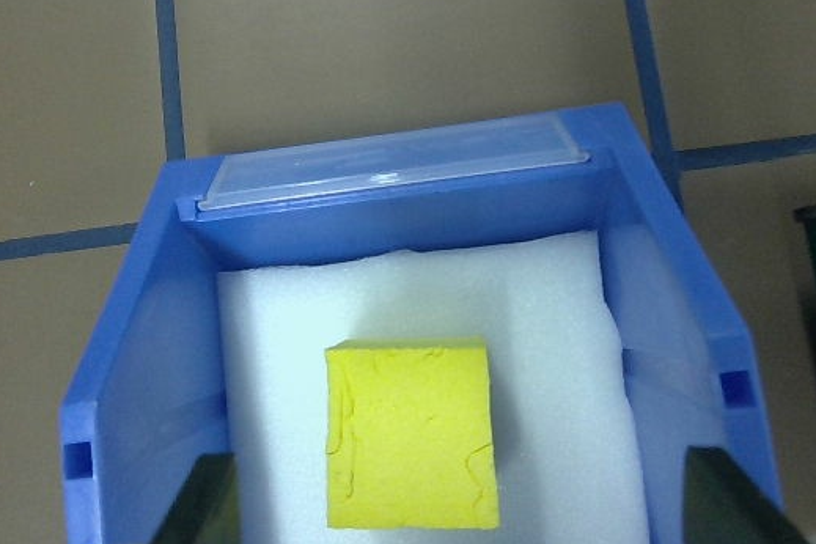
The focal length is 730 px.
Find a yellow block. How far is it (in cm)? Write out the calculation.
Pixel: (411, 430)
Opposite edges: (329, 437), (491, 432)
Size in pixels = √((491 − 329)² + (437 − 432)²) = 162 px
Real size ≈ 5.6 cm
Depth = focal length × real size ÷ size in pixels = 730 × 5.6 ÷ 162 = 25.2 cm
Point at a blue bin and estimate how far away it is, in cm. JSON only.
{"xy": [514, 178], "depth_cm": 28.7}
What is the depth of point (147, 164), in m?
0.370
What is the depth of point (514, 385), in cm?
30.8
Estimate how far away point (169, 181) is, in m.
0.306
